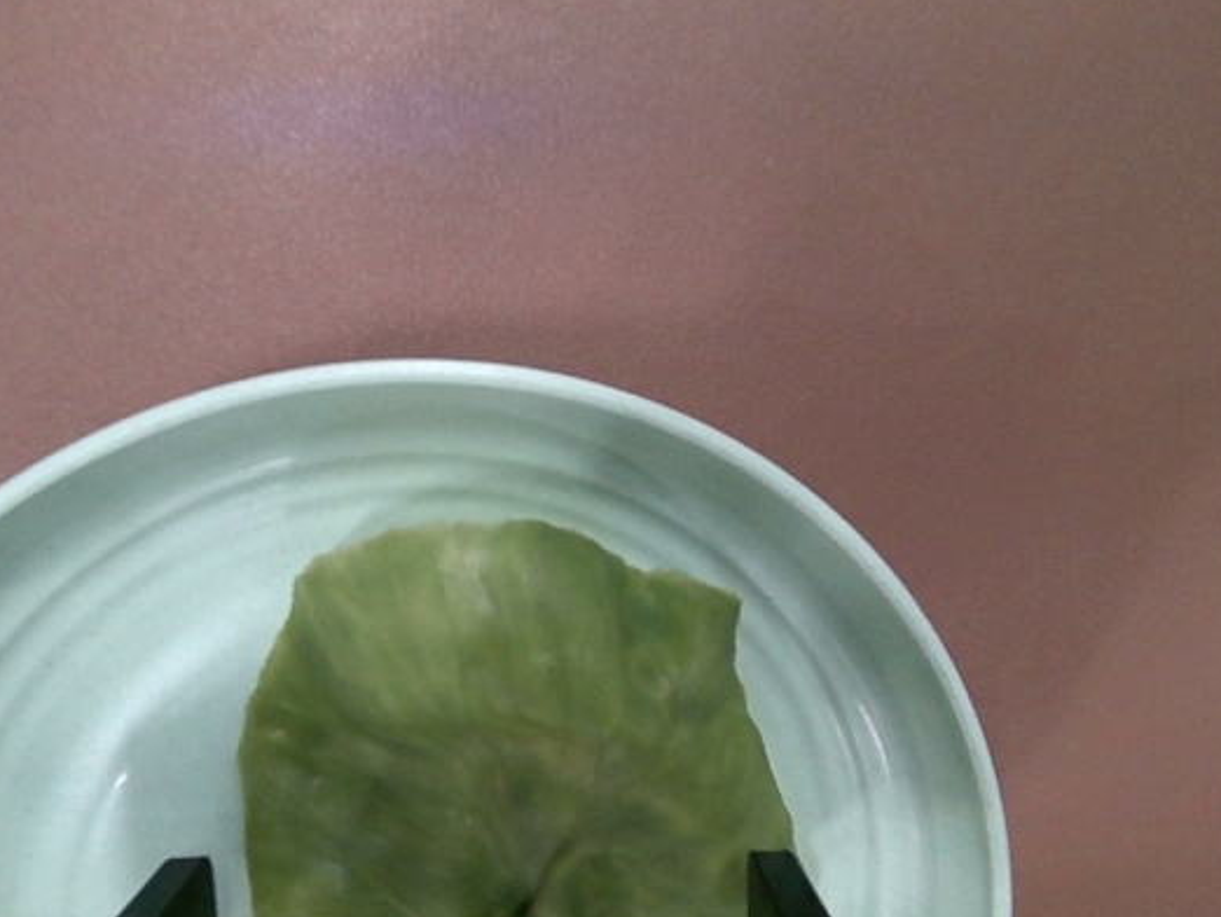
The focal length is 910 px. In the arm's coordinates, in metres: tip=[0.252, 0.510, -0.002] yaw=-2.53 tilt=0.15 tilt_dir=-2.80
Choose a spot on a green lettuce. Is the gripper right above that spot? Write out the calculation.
Green lettuce: at (508, 787)
Going straight down, the gripper lands at: (483, 864)
Error right in the picture ~ 0.002 m
Error up in the picture ~ 0.023 m
Picture right, in the arm's axes = (cos(yaw), sin(yaw)) = (cos(-2.53), sin(-2.53)) = (-0.819, -0.574)
Picture up, in the arm's axes = (-sin(yaw), cos(yaw)) = (0.574, -0.819)
Move = error right * picture right + error up * picture up = 0.002 * (-0.819, -0.574) + 0.023 * (0.574, -0.819) = (0.012, -0.020) m
Target = tip + move = (0.252, 0.510) + (0.012, -0.020) = (0.264, 0.490) m
Distance to move = sqrt(0.012**2 + (-0.020)**2) = 0.023 m
Lined up (within 0.02 m)? 0.023 >= 0.02, so no
